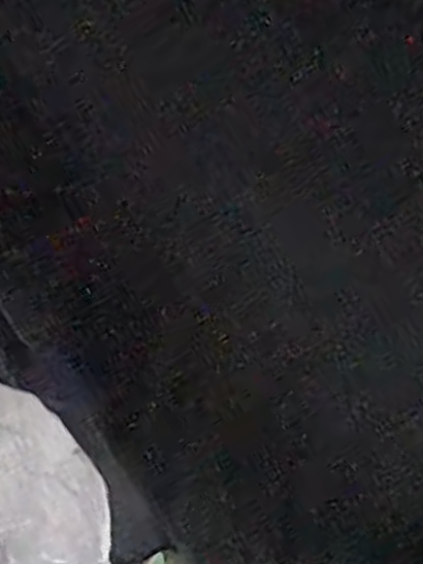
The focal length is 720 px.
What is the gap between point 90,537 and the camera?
0.773 meters

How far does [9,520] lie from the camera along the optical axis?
30.81 inches

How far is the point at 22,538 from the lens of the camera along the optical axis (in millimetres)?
765

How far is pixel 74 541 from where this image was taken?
0.761 meters

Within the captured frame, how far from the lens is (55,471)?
0.817 metres

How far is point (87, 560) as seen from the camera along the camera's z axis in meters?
0.751
